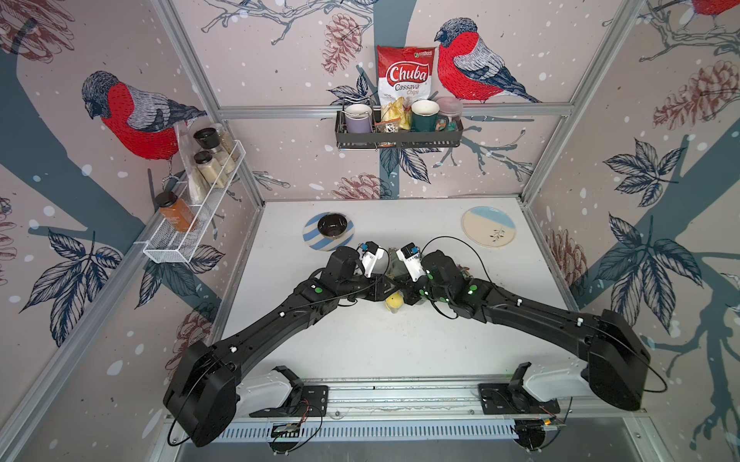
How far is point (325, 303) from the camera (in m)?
0.583
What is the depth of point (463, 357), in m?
0.825
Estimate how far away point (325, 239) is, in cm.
108.4
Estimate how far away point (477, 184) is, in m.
1.251
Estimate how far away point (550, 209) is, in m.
1.124
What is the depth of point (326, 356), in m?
0.826
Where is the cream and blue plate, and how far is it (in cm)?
(482, 225), 113.1 cm
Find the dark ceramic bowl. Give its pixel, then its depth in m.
(331, 225), 1.095 m
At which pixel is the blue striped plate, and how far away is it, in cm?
(324, 231), 109.1 cm
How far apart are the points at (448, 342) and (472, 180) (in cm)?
71.0
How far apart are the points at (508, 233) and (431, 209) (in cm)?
31.9
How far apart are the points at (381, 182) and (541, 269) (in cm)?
71.3
